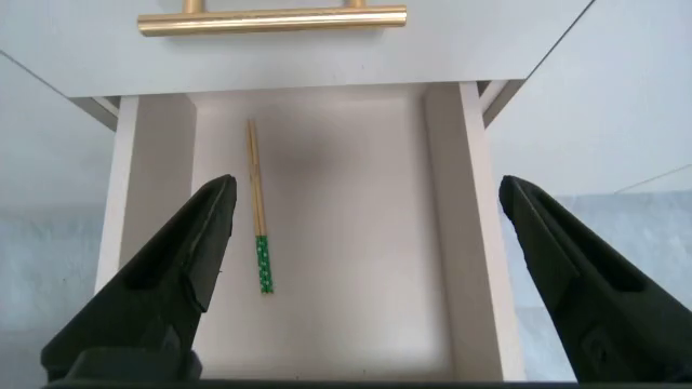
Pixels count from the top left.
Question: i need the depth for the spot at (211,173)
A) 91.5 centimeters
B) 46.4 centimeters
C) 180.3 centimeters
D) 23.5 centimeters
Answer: B)

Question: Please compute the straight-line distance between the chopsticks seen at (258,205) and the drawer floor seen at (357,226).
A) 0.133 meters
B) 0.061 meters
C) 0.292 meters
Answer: A)

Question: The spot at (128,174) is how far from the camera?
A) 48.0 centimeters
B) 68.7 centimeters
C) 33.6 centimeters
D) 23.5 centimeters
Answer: C)

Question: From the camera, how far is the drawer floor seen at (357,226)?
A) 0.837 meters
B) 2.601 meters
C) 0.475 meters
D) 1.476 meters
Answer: C)

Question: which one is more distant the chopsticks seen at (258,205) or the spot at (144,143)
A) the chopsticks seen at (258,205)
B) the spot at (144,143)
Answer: A)

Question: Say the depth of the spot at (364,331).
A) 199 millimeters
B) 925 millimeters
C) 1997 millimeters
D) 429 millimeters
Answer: D)

